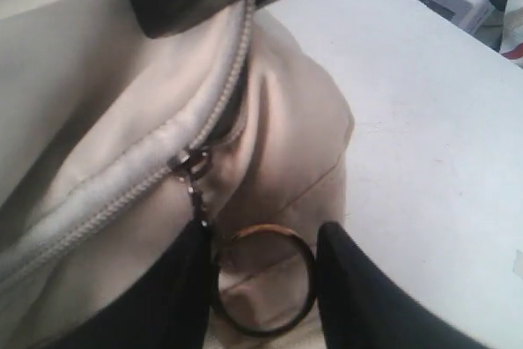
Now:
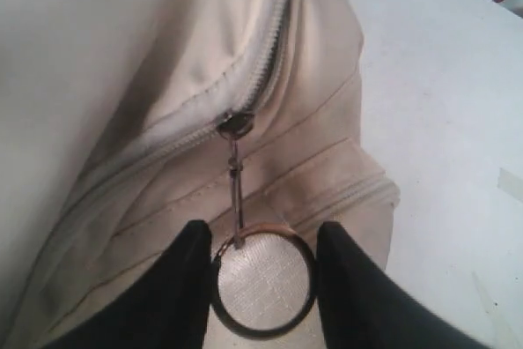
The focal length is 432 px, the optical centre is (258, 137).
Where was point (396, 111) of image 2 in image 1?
[402, 177]
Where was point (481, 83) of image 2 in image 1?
[496, 150]
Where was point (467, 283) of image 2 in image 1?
out of view
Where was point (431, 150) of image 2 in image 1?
[439, 224]
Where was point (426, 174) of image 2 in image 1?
[432, 252]
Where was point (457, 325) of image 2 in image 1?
out of view
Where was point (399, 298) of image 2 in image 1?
on the gripper
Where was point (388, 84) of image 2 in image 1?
[395, 146]
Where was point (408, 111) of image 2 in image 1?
[415, 178]
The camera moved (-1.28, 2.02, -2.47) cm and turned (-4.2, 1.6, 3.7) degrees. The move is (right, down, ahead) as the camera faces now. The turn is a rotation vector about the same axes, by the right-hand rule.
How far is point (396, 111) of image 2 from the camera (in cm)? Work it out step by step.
In image 1: (402, 177)
Lens distortion: small
Without the rotation = (402, 177) rotated by (4.2, -1.6, -3.7) degrees = (390, 136)
Parallax in y = 136 - 111 = 25 px
Pixels from centre = 136 - 137 = -1 px
Depth = (focal length × move down - pixels from centre × move ahead) / parallax = (432 × 2.02 - (-1) × (-2.47)) / 25 = (872.64 - 2.47) / 25 = 870.17 / 25 = 34.8 cm
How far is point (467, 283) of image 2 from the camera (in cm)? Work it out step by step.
In image 1: out of view, so can't triangulate
Depth ≈ 28.3 cm
